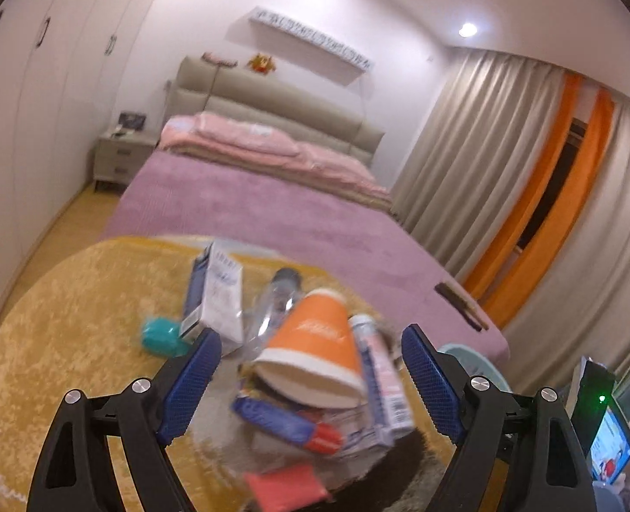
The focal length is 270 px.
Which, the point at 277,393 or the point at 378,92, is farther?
the point at 378,92

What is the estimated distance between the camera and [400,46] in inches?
75.96

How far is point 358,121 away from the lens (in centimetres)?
219.6

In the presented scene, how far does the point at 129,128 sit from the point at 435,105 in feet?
9.587

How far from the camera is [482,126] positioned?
71.84 inches

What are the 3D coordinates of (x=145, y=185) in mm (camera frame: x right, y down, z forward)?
(-653, -275, 858)

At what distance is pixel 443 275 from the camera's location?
1428 mm

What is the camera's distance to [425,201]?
2.354m

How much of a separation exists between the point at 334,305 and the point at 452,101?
9.243ft

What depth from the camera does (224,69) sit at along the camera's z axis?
1.548 metres

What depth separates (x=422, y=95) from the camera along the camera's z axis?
91.67 inches

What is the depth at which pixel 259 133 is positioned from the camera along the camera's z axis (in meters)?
1.539

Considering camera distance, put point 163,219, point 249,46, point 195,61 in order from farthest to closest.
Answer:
point 249,46 → point 195,61 → point 163,219

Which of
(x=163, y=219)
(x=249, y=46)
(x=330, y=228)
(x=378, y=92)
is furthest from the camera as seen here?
(x=378, y=92)

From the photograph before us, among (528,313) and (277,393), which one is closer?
(277,393)

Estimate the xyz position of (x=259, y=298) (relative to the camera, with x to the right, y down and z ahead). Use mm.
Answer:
(-72, 55, 342)

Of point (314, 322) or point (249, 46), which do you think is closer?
point (314, 322)

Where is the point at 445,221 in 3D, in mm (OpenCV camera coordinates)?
(1134, -305, 2122)

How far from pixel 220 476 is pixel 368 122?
2.598m

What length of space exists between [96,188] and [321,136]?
6.237 feet

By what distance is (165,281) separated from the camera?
303 millimetres

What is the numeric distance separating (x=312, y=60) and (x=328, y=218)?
1.557 metres

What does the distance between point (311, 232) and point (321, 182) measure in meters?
0.720
